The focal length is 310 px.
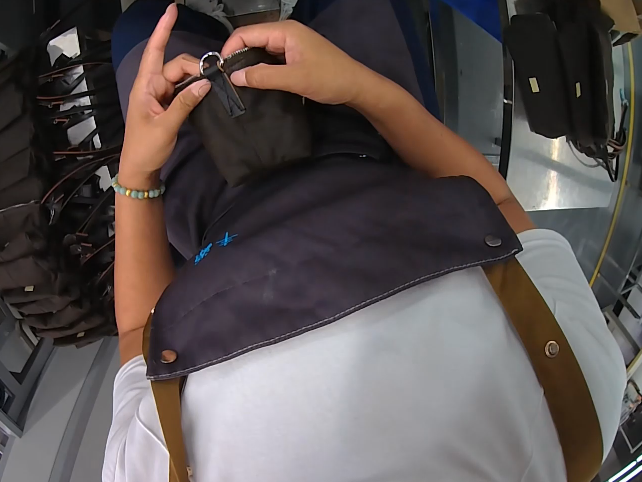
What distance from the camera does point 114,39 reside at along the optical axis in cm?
29.8

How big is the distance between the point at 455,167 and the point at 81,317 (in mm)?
698

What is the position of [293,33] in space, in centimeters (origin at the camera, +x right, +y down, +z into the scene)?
(-1.6, -16.7, 20.8)

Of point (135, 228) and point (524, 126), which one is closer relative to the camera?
point (135, 228)

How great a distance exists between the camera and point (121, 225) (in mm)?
271

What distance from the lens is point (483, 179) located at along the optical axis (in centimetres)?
29.6

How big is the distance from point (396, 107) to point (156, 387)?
0.944 ft

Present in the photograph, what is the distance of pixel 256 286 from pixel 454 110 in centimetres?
120.1

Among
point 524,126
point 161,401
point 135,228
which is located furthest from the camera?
point 524,126

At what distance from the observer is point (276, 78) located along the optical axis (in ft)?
0.69

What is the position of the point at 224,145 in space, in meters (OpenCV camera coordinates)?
(-0.085, -0.087, 0.260)

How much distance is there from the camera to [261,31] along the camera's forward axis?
0.669 ft

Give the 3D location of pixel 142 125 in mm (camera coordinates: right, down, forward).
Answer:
(-149, -103, 220)

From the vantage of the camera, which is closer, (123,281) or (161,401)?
(161,401)

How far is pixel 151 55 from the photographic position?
0.20 meters

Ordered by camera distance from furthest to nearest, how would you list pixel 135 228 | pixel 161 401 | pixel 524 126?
pixel 524 126
pixel 135 228
pixel 161 401

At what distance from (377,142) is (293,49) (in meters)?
0.17

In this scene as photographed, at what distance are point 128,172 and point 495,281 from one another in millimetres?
311

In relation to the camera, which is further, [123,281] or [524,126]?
[524,126]

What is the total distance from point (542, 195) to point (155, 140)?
2.432 feet

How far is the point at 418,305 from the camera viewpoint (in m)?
0.17

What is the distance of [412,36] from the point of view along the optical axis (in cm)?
69.4

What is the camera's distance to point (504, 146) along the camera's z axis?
1.716 feet
